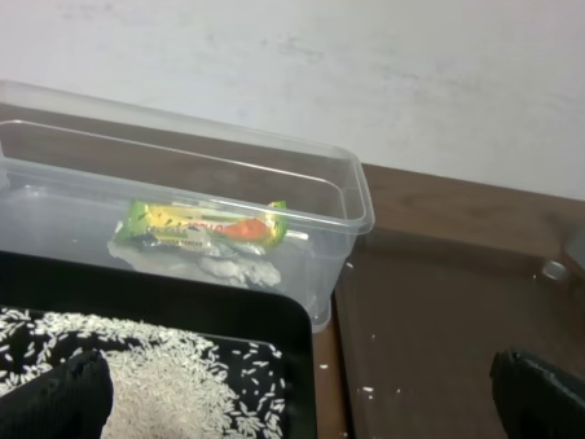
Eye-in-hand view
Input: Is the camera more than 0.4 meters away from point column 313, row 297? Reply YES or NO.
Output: NO.
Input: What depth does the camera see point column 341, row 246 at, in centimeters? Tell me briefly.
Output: Relative to the camera, point column 341, row 246 sits at a depth of 28.7 centimeters.
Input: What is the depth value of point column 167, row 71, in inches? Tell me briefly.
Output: The estimated depth of point column 167, row 71 from the camera is 21.6 inches.
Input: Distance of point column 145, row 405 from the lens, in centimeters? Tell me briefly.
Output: Relative to the camera, point column 145, row 405 sits at a depth of 24.6 centimeters.
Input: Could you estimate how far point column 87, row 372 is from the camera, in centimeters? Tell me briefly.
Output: Along the camera's viewing axis, point column 87, row 372 is 8.6 centimeters out.
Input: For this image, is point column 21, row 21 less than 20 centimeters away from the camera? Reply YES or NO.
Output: NO.
